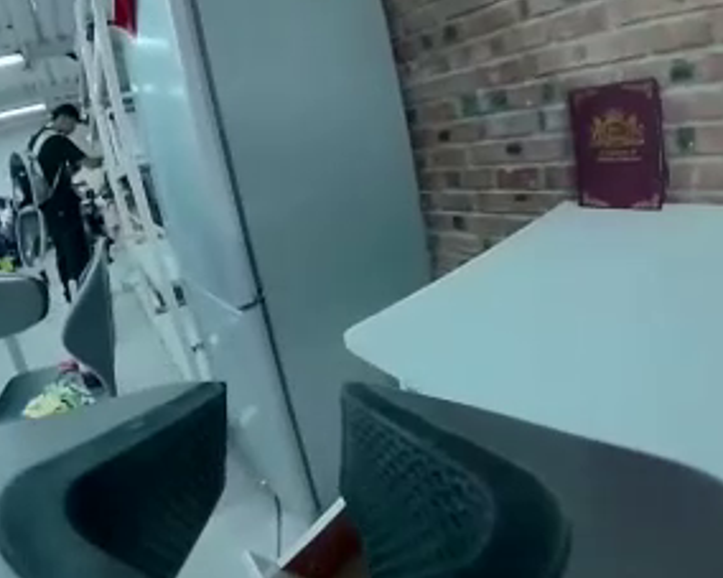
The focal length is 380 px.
Report the depth value at the surface at 143,352.
1984 mm.
hey which is further back, the surface at 299,528 or the surface at 240,225
The surface at 299,528.
Order the surface at 197,194 and the surface at 403,253 by distance to the camera: which is closest?
The surface at 197,194.
From this vantage point, how far off is the surface at 202,44?
550 mm.
Check: the surface at 337,487 nearer than 500 mm to camera? (yes/no)
No.
Work out how far the surface at 143,352 is from the surface at 337,487.
1503 mm.
From the surface at 197,194, how far is the surface at 240,225?
124 mm.
